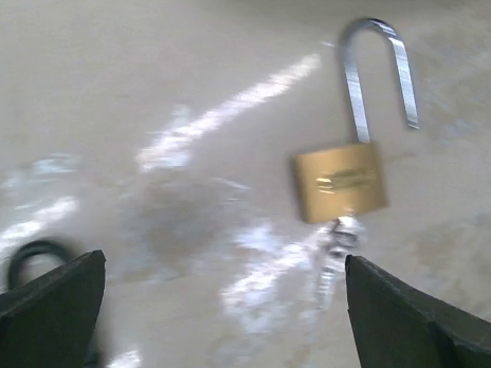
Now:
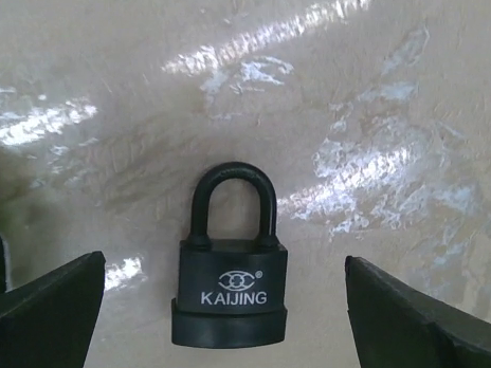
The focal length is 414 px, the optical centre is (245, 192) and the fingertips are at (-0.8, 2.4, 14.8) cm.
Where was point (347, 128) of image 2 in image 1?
[137, 197]
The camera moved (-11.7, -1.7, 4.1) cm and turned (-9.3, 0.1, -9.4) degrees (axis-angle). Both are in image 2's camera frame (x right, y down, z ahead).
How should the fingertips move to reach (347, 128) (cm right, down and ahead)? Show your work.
In image 1: (137, 197)
Lens distortion: small
Without the rotation = (137, 197) rotated by (9.3, -0.1, 9.4) degrees = (141, 111)
Shift in x = 141 - 347 = -206 px
Pixels from centre = 141 - 245 = -104 px
Depth = (focal length * move right - pixels from centre * move ahead) / shift = (414 * (-11.7) - (-104) * 4.1) / (-206) = (-4843.8 - (-426.4)) / (-206) = -4417.4 / (-206) = 21.4 cm
Right of the camera = (x - centre x) * depth / focal length = (347 - 245) * 21.4 / 414 = 5.3 cm
Down from the camera = (y - centre y) * depth / focal length = (128 - 192) * 21.4 / 414 = -3.3 cm
Offset = (right, down, depth) - fingertips = (5.3, -3.3, 21.4) - (-0.8, 2.4, 14.8) = (6.1, -5.7, 6.6) cm
Between the fingers? no
